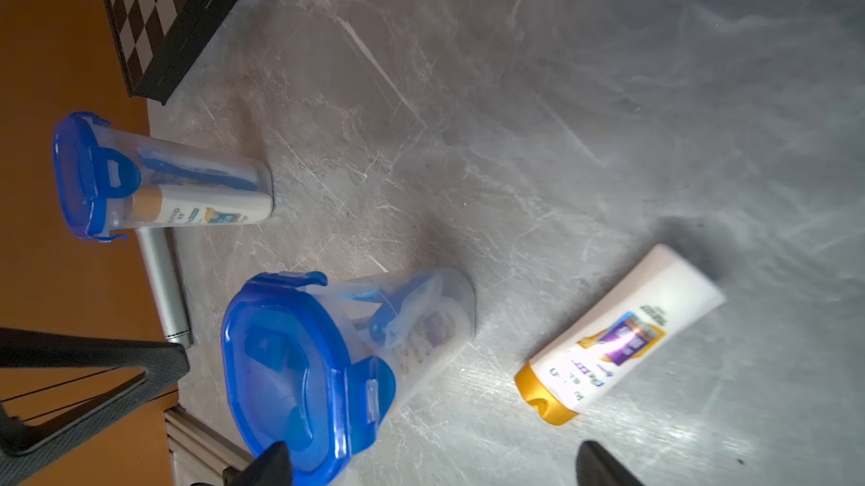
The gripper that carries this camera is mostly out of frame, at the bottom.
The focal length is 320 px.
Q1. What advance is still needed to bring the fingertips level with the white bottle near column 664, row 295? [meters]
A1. 0.08

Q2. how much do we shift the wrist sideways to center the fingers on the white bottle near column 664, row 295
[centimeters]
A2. right: 12

